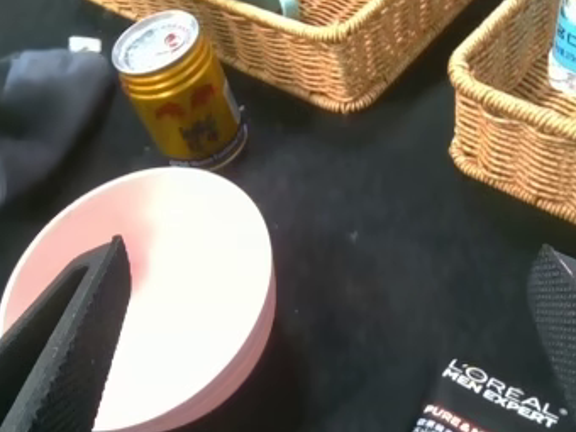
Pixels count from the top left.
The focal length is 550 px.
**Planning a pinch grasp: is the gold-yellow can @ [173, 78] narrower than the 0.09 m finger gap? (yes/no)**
Yes

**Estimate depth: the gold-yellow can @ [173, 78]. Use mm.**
Its depth is about 341 mm.

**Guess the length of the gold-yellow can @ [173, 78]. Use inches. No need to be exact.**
4 in.

